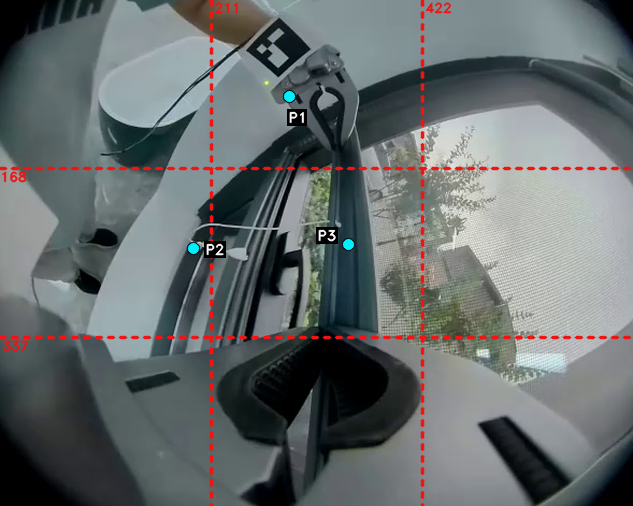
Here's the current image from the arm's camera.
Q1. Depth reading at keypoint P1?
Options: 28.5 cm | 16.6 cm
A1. 16.6 cm

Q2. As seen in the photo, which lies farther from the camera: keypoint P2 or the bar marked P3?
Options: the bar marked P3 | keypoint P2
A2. keypoint P2

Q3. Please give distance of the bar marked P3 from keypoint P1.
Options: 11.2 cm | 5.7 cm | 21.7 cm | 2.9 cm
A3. 21.7 cm

